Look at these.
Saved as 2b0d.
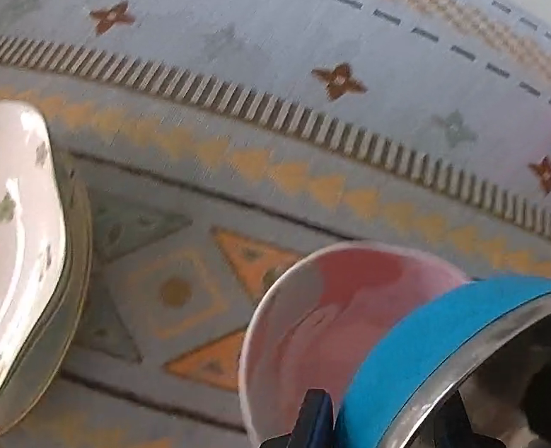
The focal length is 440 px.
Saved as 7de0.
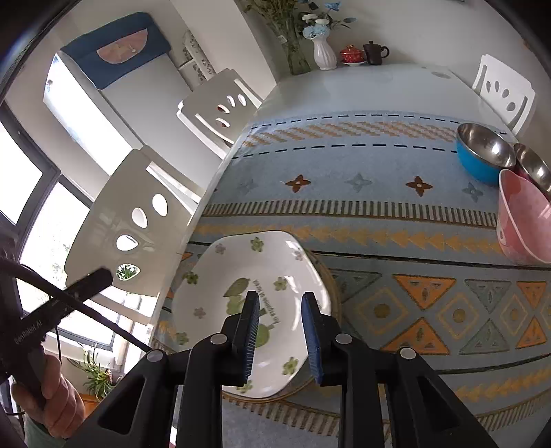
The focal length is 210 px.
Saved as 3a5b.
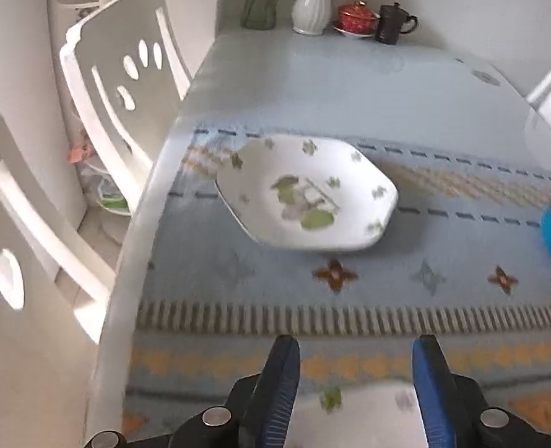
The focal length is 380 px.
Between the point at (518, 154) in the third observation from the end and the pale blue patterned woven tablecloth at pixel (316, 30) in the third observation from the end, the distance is 20.4 cm.
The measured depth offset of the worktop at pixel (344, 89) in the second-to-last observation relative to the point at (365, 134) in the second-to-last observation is 13.6 cm.
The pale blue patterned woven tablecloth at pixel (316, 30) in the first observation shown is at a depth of 34.2 cm.
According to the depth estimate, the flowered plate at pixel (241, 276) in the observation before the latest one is 26.4 cm from the camera.
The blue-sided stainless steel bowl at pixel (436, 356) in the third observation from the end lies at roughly 8.7 cm from the camera.
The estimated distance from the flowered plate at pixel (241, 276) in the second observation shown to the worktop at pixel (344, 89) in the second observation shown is 60.5 cm.
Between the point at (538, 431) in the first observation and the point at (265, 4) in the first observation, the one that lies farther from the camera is the point at (265, 4) in the first observation.
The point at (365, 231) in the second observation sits 26.0 cm from the camera.
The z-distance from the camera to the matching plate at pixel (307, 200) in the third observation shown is 42.7 cm.
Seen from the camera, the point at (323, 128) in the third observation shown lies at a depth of 54.9 cm.
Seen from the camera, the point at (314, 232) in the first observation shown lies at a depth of 27.4 cm.
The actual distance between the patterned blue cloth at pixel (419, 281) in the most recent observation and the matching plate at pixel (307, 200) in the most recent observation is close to 15.1 cm.
